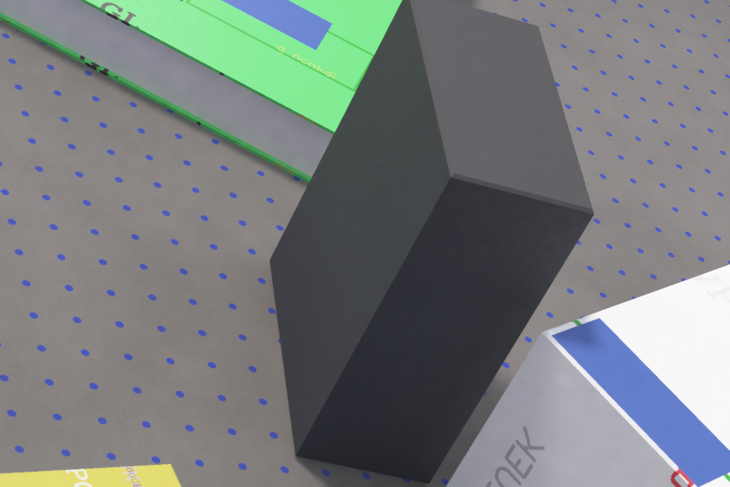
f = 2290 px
Point <343, 382> sits 575 millimeters from the camera.
The box at <424, 239> sits 546 millimeters from the camera.
Point <452, 406> sits 585 millimeters from the camera.
Point <529, 332> sits 673 millimeters from the camera.
